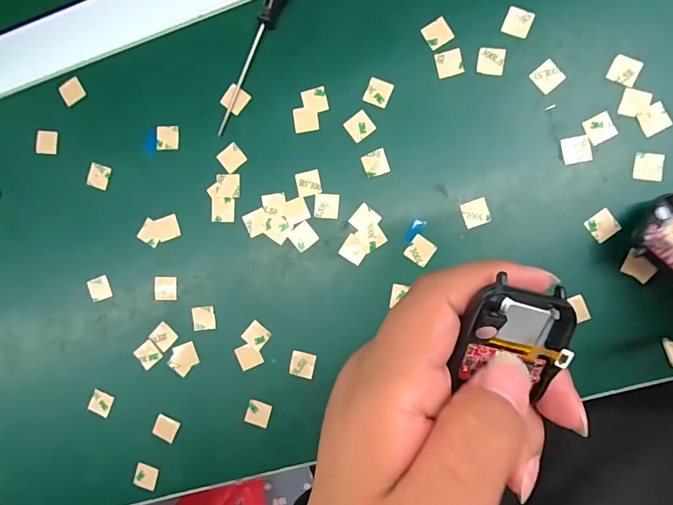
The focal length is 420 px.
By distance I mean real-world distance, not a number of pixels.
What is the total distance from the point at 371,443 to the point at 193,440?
193mm

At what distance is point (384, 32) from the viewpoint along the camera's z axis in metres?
0.26

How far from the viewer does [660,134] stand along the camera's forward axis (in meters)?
0.24

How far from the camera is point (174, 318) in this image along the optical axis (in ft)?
0.92

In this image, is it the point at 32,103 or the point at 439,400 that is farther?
the point at 32,103

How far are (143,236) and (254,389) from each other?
126 millimetres

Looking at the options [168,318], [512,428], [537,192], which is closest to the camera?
[512,428]

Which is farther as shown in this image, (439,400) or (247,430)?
(247,430)

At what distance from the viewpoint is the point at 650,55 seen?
9.46 inches

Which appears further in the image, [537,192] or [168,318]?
[168,318]

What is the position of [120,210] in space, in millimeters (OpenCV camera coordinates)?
(-147, -29, 285)

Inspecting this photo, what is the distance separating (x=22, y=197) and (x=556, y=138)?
1.169ft

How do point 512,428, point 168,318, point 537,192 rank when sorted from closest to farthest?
point 512,428
point 537,192
point 168,318

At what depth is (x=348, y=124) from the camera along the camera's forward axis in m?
0.26

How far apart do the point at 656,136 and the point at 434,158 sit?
0.412 feet

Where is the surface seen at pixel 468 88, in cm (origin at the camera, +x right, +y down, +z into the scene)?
(8.1, -10.0, 25.6)

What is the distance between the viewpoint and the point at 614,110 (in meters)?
0.24

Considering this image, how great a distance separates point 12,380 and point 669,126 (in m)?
0.45

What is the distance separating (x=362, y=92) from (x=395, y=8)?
0.184 ft

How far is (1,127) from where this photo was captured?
0.978ft

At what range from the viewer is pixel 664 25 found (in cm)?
24.0

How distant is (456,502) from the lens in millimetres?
113

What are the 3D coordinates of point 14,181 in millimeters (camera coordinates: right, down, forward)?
(-229, -50, 298)
